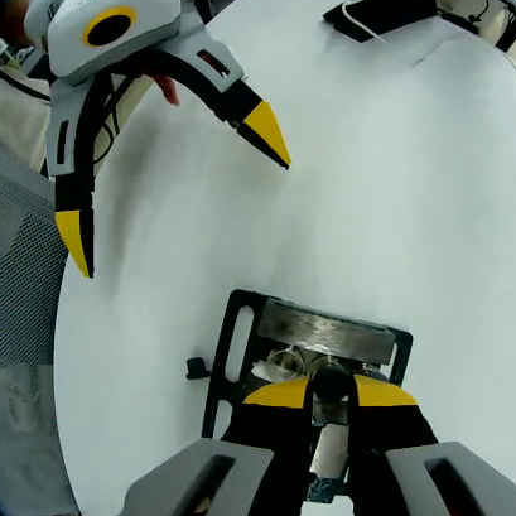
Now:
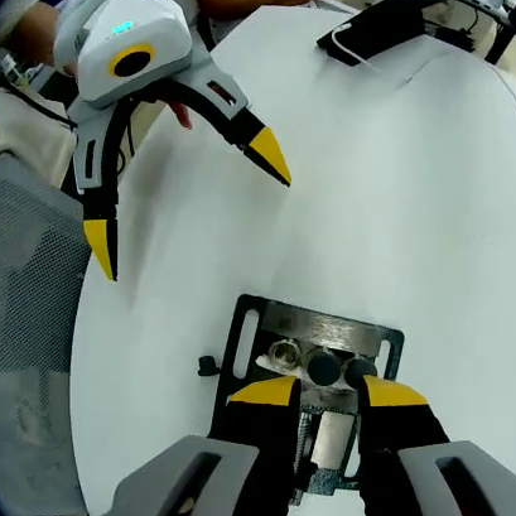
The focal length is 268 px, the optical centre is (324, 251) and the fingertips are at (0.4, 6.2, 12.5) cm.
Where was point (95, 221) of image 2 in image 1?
[67, 212]
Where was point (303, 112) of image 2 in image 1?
[306, 89]
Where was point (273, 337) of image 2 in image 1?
[271, 344]
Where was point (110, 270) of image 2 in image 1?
[85, 265]
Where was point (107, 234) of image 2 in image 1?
[81, 226]
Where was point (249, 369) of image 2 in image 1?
[242, 371]
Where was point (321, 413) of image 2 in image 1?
[322, 425]
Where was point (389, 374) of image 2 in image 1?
[394, 379]
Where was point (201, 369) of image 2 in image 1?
[190, 372]
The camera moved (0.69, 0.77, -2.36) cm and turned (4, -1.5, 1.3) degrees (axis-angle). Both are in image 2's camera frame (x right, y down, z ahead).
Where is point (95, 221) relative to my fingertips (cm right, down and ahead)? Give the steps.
In image 1: (67, 212)
Lens distortion: too large to triangulate
Depth by eye: about 13.5 cm
Right of the camera: about -15.9 cm
Down from the camera: about -2.1 cm
From the fingertips = (right, down, depth) - fingertips = (-15.9, -2.1, 13.5) - (0.4, 6.2, 12.5) = (-16.3, -8.3, 1.0) cm
Would closing now pinch that exact spot? no
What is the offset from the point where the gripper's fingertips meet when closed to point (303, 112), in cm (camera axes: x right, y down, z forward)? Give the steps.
In image 1: (306, 89)
Lens distortion: too large to triangulate
Depth by eye: about 26.4 cm
Right of the camera: about -2.3 cm
Down from the camera: about -15.1 cm
From the fingertips = (right, down, depth) - fingertips = (-2.3, -15.1, 26.4) - (0.4, 6.2, 12.5) = (-2.7, -21.3, 13.9) cm
Would closing now pinch that exact spot? no
